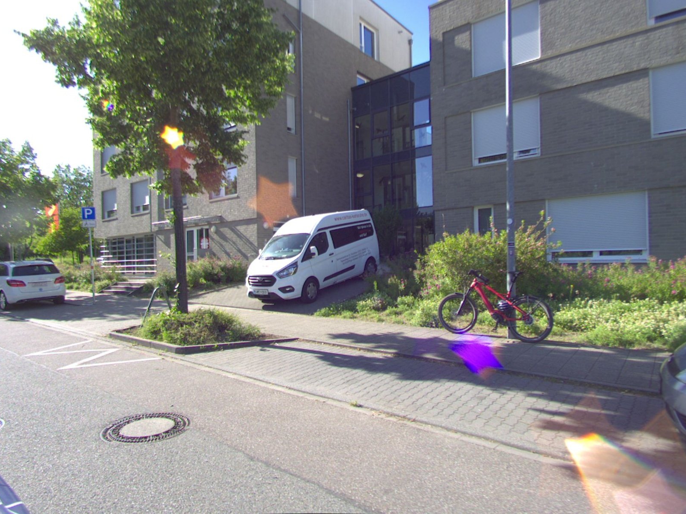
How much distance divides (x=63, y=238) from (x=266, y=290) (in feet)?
85.7

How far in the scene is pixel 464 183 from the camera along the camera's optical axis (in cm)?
1436

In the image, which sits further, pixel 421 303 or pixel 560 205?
pixel 560 205

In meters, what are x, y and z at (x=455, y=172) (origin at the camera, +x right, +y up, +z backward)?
(3.75, 2.75, -14.55)

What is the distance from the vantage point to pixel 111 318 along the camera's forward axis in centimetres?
1073

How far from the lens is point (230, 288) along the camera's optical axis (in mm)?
15957

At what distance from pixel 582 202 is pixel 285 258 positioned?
853cm

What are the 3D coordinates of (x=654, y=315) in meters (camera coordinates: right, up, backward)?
(5.26, -0.96, -7.58)

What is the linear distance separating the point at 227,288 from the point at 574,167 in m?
11.9

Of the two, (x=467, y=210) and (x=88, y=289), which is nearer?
(x=467, y=210)

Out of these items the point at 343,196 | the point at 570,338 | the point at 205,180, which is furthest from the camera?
the point at 343,196

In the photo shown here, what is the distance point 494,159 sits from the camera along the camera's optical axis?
1427 cm

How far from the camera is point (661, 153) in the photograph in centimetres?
1132

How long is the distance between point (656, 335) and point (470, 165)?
8.38 metres

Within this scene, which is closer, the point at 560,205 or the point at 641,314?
the point at 641,314

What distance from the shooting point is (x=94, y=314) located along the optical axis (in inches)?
461

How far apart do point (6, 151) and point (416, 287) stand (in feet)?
55.0

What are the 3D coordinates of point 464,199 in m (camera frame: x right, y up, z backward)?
(3.98, 1.84, -14.39)

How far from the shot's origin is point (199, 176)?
9.03 m

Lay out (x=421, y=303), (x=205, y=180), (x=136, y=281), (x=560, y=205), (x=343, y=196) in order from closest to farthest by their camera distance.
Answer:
(x=205, y=180) → (x=421, y=303) → (x=560, y=205) → (x=136, y=281) → (x=343, y=196)

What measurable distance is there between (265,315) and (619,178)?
9.96 metres

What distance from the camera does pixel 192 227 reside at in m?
20.6

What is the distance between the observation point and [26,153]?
18.6 metres
